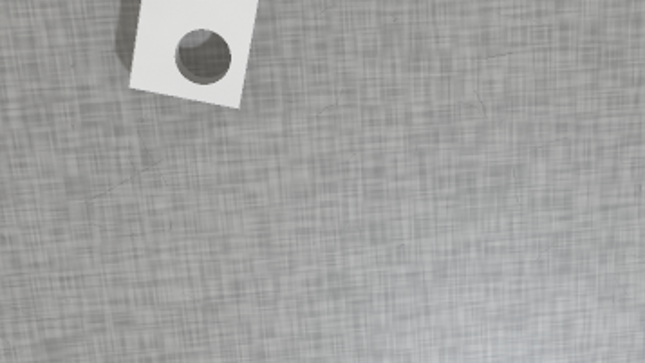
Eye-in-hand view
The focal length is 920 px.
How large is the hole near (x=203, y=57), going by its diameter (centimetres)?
2.4
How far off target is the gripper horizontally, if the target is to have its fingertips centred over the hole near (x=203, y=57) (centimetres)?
6.5
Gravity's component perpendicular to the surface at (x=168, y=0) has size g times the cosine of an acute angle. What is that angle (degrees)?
0
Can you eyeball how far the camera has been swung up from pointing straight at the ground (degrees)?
16
